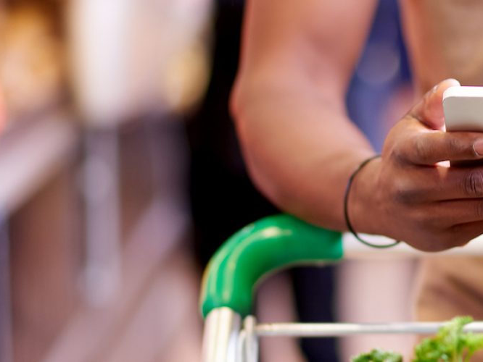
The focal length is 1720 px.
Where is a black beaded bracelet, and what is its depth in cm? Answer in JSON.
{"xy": [347, 205], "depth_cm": 122.6}
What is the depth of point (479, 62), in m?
1.394
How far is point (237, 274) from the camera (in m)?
1.268
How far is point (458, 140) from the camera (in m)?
1.026
